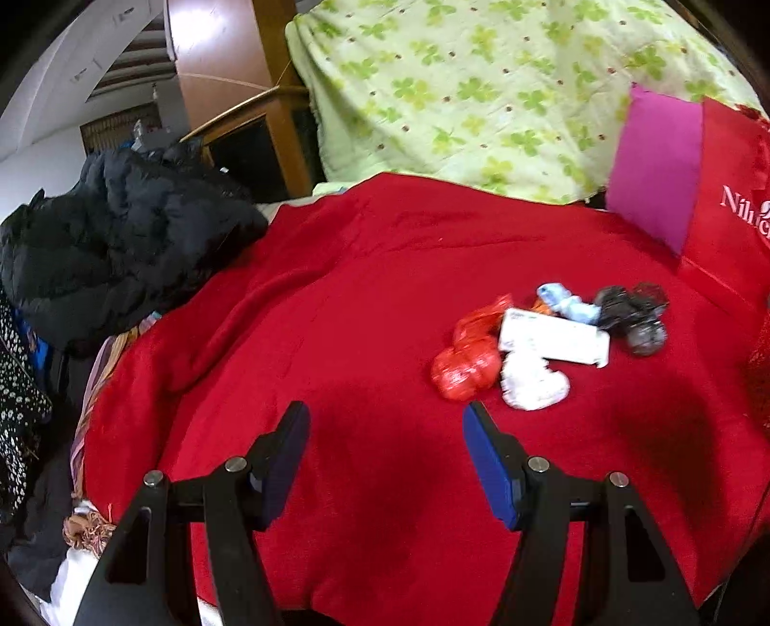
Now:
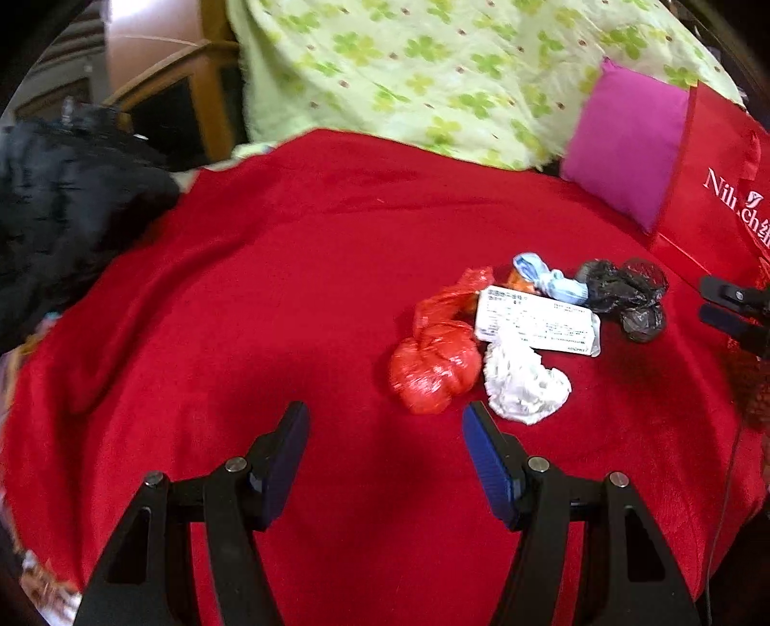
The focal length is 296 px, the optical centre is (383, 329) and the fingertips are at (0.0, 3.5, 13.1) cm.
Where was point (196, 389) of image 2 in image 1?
[282, 379]
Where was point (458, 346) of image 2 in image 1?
[482, 352]
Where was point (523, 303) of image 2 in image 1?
[537, 322]
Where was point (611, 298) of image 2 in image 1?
[613, 317]
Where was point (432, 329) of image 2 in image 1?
[465, 339]
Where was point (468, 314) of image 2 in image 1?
[496, 331]
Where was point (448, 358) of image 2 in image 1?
[474, 359]
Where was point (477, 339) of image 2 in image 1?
[499, 349]
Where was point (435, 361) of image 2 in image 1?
[464, 361]
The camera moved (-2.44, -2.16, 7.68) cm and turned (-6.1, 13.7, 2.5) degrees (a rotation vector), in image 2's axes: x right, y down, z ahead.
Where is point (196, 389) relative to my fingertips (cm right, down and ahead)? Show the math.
Match in image 1: (282, 379)
Lens distortion: too large to triangulate
Depth ≈ 21.2 cm
Right of the camera ≈ -16.0 cm
Down from the camera ≈ 5.1 cm
Offset = (right, down, depth) − fingertips = (-16.0, 5.1, 21.2) − (0.0, 3.5, 13.1) = (-16.0, 1.6, 8.1) cm
Between the fingers? no
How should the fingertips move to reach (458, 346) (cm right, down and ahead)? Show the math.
Match in image 1: (482, 352)
Lens distortion: small
Corrected for the turn = (482, 352) rotated by (6.1, -13.7, -2.5) degrees = (408, 317)
Disparity in x = 408 − 458 = -50 px
Pixels from centre = 408 − 383 = 25 px
Depth = (focal length × move right − pixels from centre × move ahead) / disparity = (296 × (-2.44) − 25 × 7.68) / (-50) = (-722.24 − 192) / (-50) = -914.24 / (-50) = 18.3 cm
Right of the camera = (x − centre x) × depth / focal length = (458 − 383) × 18.3 / 296 = 4.6 cm
Down from the camera = (y − centre y) × depth / focal length = (346 − 329) × 18.3 / 296 = 1.1 cm
Offset = (right, down, depth) − fingertips = (4.6, 1.1, 18.3) − (0.0, 3.5, 13.1) = (4.6, -2.4, 5.2) cm
Between the fingers? no
